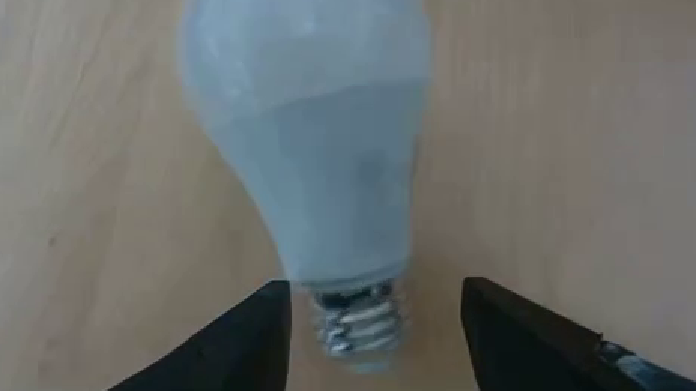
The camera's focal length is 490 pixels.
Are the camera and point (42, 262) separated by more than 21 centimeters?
No.
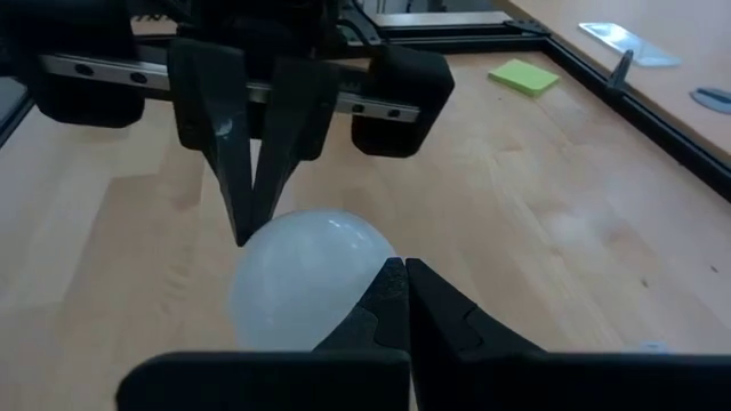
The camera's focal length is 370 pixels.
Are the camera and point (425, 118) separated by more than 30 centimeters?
No.
